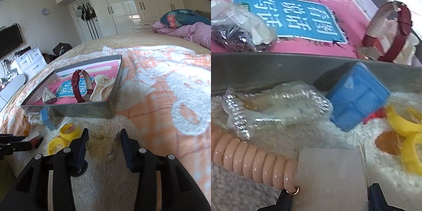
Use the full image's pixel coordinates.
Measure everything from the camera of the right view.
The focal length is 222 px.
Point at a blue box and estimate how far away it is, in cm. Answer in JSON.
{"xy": [358, 101], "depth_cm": 14.4}
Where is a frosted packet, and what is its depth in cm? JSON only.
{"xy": [332, 203], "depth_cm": 10.8}
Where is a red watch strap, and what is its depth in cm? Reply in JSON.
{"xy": [397, 31], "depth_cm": 17.9}
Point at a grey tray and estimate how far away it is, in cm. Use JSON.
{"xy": [244, 76], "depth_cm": 12.7}
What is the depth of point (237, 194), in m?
0.110
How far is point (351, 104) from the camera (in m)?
0.148
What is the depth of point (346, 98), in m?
0.146
